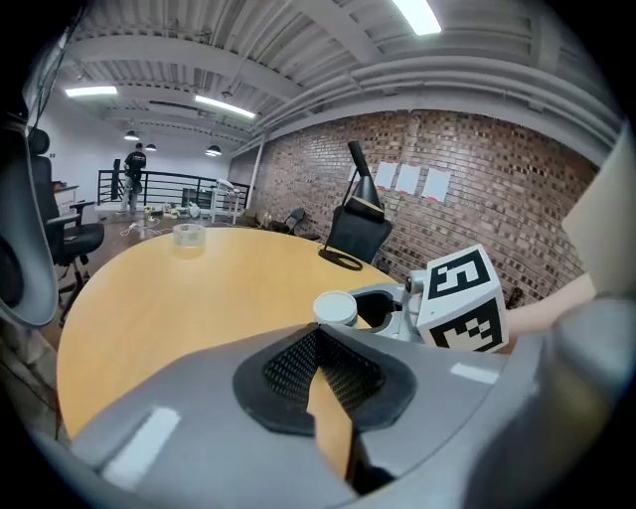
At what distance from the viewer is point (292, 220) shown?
250.6 centimetres

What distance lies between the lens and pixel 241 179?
4.456 meters

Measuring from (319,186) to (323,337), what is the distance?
245.7cm

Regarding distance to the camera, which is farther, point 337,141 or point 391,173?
point 337,141

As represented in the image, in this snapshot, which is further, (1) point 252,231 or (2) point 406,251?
(2) point 406,251

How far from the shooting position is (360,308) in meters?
0.220

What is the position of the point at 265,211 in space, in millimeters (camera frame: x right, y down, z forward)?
(-1295, -1051, 3600)

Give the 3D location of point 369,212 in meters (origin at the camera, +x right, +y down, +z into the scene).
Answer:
(0.439, -0.344, 1.206)

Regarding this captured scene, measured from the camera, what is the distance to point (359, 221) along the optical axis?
126.6 centimetres

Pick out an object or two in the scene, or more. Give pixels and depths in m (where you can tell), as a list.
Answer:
- white paper cup (336, 308)
- round yellow table (179, 289): 0.242 m

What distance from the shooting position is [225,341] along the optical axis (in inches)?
7.51

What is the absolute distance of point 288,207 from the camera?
9.503 feet

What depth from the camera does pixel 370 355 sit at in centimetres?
6.6

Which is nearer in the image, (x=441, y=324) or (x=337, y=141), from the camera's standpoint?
(x=441, y=324)

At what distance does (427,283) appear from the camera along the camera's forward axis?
0.134 meters

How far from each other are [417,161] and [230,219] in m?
4.019

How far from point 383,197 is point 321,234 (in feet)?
3.392

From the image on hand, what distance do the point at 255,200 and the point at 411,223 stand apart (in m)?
4.045
